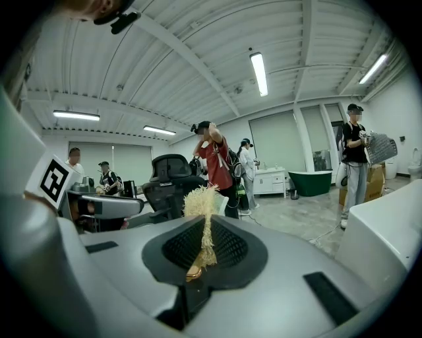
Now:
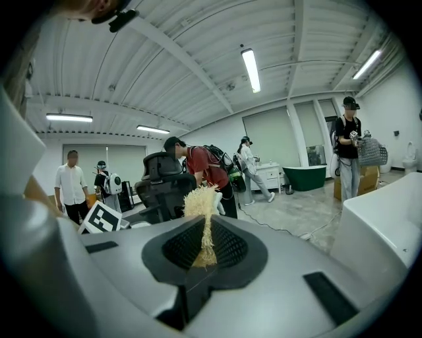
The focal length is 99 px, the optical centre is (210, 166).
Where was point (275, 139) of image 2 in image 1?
[281, 143]
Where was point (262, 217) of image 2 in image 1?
[267, 222]
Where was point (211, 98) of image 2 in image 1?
[219, 100]
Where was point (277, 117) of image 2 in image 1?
[283, 121]
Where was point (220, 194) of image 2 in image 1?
[226, 198]
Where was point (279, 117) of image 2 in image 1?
[286, 121]
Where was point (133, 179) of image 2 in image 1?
[138, 180]
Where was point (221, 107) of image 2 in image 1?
[228, 110]
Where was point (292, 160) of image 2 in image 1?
[298, 165]
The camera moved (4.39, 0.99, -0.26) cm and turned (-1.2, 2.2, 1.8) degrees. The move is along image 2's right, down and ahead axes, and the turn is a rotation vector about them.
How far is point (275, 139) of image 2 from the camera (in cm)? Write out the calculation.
Same point in image 1: (281, 143)
Lens distortion: too large to triangulate
Estimated depth ≈ 278.9 cm
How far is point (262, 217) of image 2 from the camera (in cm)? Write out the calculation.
Same point in image 1: (267, 222)
Lens distortion: too large to triangulate
Estimated depth ≈ 151.3 cm
